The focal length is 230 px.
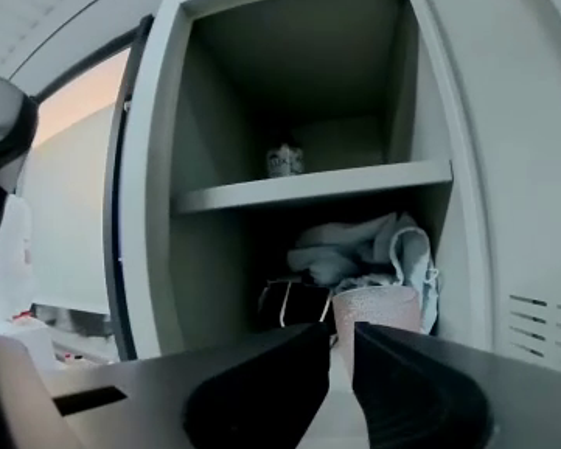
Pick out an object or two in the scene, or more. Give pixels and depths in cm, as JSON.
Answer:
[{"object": "open locker", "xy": [159, 123], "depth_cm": 20.0}, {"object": "shelf", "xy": [306, 188], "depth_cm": 20.8}]

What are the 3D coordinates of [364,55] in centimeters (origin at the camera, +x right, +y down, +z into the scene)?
(12.4, -27.8, 31.1)

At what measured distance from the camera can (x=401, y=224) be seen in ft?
0.892

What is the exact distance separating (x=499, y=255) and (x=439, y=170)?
9.7 centimetres

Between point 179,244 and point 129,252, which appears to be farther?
point 179,244

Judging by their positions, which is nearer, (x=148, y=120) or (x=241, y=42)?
(x=148, y=120)

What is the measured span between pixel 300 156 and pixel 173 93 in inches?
9.93

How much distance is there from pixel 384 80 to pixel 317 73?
0.134m

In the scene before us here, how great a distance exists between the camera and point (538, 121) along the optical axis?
66 millimetres

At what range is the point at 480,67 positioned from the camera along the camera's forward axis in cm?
9.6

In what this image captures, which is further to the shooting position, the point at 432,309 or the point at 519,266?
the point at 432,309

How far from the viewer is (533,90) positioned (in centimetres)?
6.3

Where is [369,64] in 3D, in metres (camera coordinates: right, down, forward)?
(0.141, -0.277, 0.332)

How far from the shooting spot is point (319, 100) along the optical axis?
1.460ft

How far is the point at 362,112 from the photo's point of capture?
0.500 m

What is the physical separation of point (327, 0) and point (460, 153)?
243 millimetres

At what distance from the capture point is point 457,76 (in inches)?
4.70

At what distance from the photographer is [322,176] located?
20.4 cm
